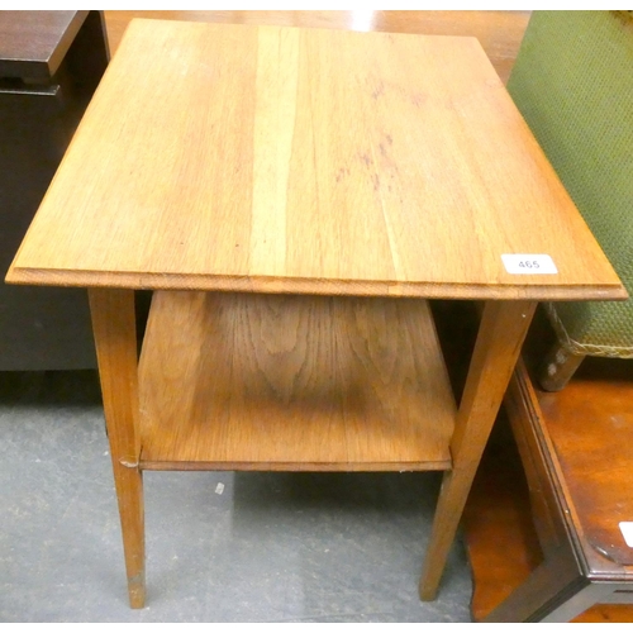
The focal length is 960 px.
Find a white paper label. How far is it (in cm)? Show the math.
Location: (529, 263)
Opposite edges: (503, 261), (555, 266)
Span in the image = sqrt((555 - 503)**2 + (266 - 261)**2) = 52 px
True span ~ 4.1 cm
Distance from the camera = focal length * true span / span in the image = 960 * 4.1 / 52 = 75.7 cm
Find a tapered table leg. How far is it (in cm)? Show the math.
Location: (122, 420)
Opposite edges: (109, 289), (139, 608)
Span in the image = sqrt((139 - 109)**2 + (608 - 289)**2) = 320 px
True span ~ 28.2 cm
Distance from the camera = focal length * true span / span in the image = 960 * 28.2 / 320 = 84.6 cm
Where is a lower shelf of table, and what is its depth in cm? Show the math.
Location: (291, 385)
Opposite edges: (139, 377), (451, 393)
Span in the image = sqrt((451 - 139)**2 + (393 - 377)**2) = 312 px
True span ~ 32.8 cm
Distance from the camera = focal length * true span / span in the image = 960 * 32.8 / 312 = 100.9 cm
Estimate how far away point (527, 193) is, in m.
0.82
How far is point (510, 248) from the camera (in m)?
0.77
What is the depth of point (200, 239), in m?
0.74
